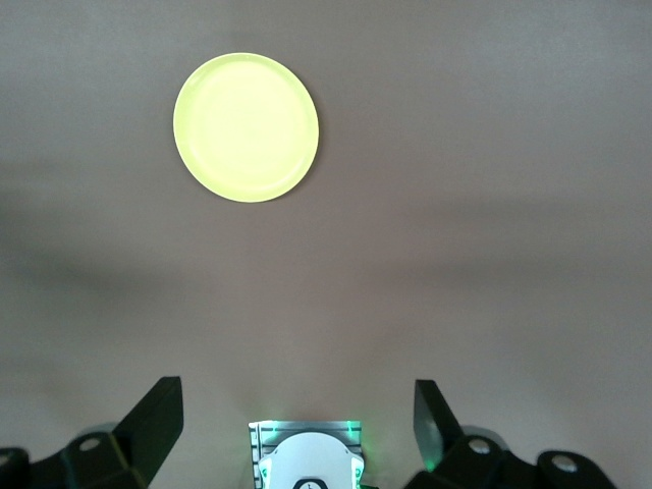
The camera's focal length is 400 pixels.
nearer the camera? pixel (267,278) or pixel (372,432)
pixel (267,278)
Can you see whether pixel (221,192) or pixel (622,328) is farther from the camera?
pixel (622,328)
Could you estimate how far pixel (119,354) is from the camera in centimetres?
62
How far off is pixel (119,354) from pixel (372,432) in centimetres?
44
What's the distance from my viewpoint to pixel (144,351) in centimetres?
62
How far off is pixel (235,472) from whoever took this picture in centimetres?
70
